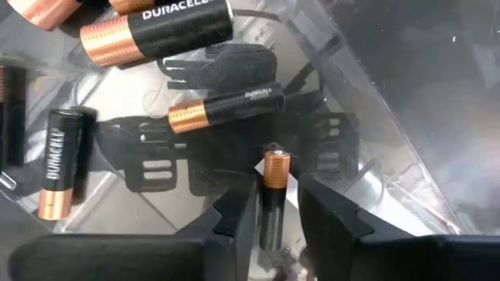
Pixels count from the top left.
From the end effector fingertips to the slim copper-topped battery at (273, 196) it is 1cm.
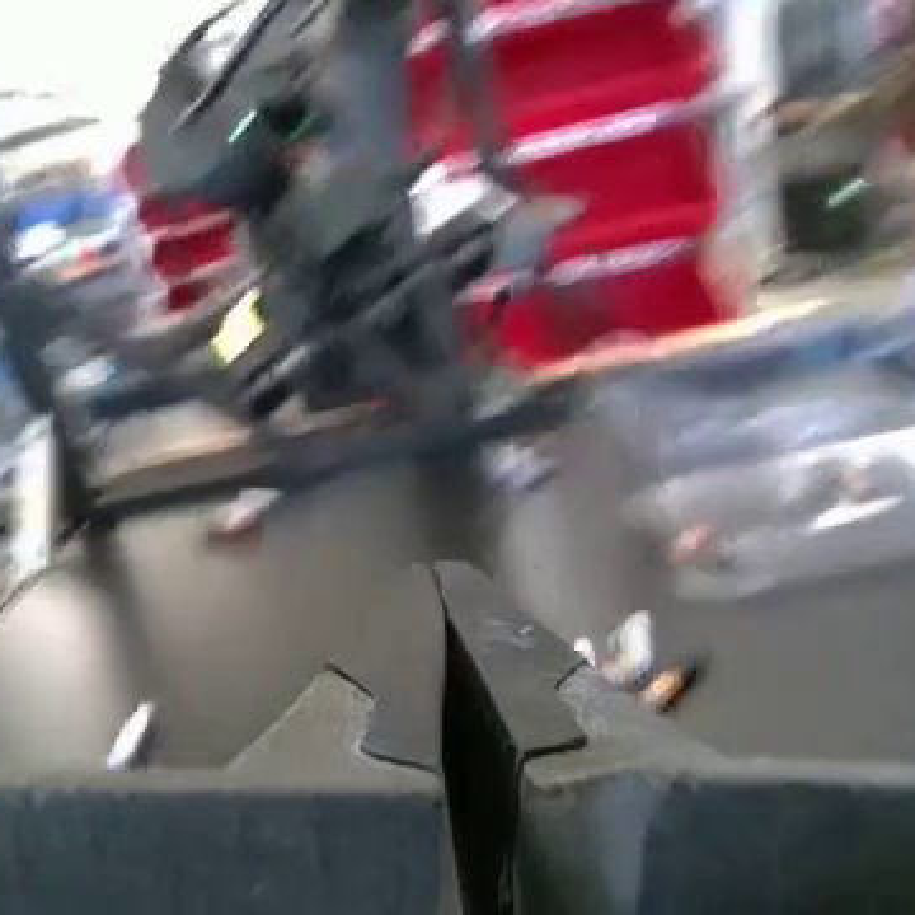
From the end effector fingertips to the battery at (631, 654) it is 32cm.
